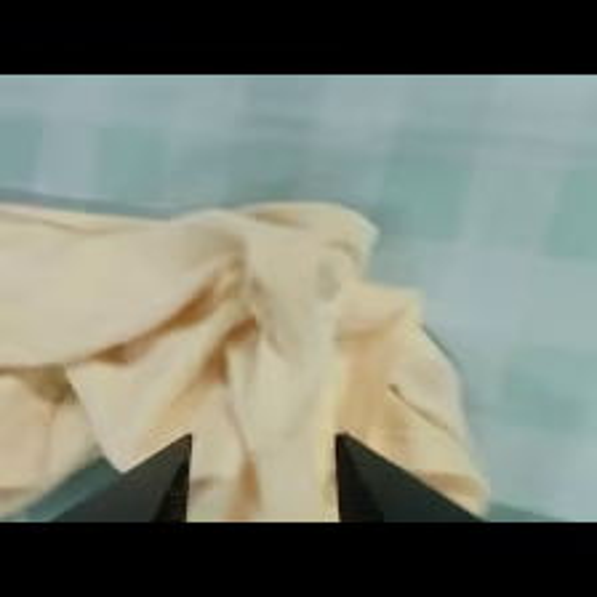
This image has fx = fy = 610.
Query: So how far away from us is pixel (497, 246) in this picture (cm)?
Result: 28.0 cm
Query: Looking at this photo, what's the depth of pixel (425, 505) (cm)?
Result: 14.0 cm
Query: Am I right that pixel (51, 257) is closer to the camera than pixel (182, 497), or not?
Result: No
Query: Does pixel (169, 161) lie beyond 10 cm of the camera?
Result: Yes
